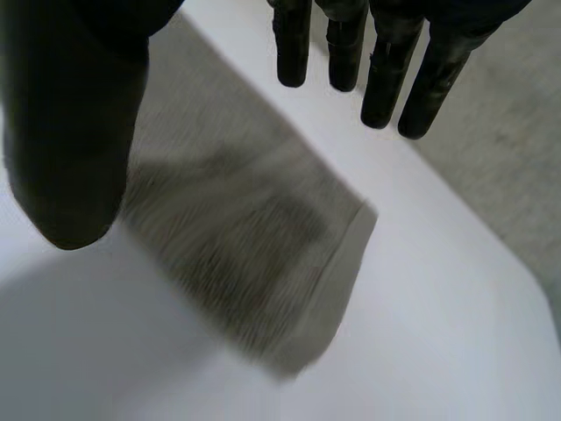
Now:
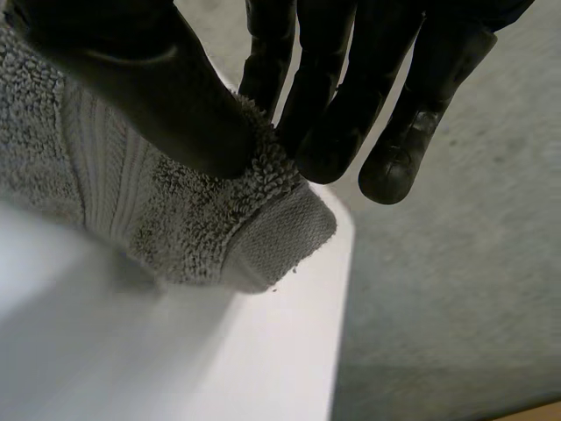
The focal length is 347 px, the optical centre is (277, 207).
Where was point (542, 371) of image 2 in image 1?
out of view
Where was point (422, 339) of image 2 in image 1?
out of view
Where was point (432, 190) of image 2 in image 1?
out of view
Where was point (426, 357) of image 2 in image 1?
out of view
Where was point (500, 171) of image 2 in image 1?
out of view
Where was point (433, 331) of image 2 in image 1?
out of view
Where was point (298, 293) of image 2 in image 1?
[522, 388]
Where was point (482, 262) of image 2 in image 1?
out of view
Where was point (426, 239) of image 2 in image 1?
out of view
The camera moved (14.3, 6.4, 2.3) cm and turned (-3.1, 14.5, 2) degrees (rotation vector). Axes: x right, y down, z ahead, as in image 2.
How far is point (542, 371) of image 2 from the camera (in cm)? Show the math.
Match in image 1: out of view, so can't triangulate
Depth ≈ 67.1 cm
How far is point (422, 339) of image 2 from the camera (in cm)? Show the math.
Match in image 1: out of view, so can't triangulate
Depth ≈ 71.8 cm
